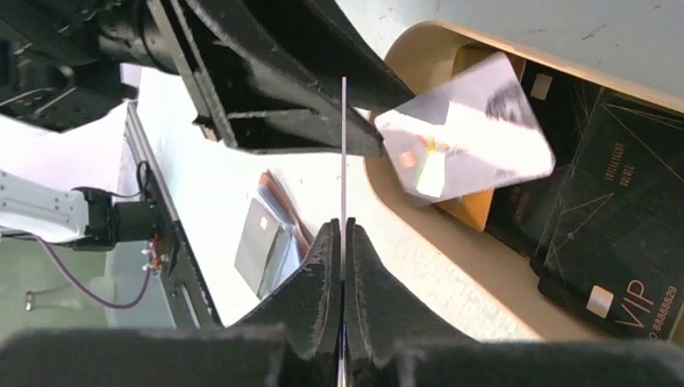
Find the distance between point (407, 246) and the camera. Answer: 32.5 centimeters.
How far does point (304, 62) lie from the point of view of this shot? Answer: 27.0 centimeters.
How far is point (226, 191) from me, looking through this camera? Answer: 58.1 centimeters.
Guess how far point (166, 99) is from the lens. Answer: 77.1 centimeters.
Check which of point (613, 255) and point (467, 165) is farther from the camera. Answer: Point (467, 165).
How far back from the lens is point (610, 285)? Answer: 19.6 centimeters.
